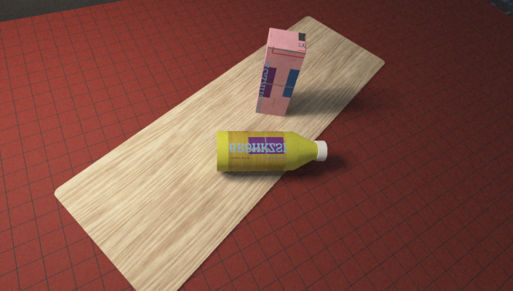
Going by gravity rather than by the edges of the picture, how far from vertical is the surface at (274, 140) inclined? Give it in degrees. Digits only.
89
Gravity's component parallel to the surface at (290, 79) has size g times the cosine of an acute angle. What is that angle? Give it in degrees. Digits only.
0
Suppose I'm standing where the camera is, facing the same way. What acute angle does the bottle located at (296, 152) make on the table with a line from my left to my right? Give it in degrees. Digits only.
4
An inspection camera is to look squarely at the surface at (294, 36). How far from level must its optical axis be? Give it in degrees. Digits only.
90
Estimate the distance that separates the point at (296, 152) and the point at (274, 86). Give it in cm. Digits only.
10.7
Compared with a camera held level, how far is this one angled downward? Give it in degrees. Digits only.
58
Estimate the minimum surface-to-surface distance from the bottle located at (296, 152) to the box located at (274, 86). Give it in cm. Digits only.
5.5
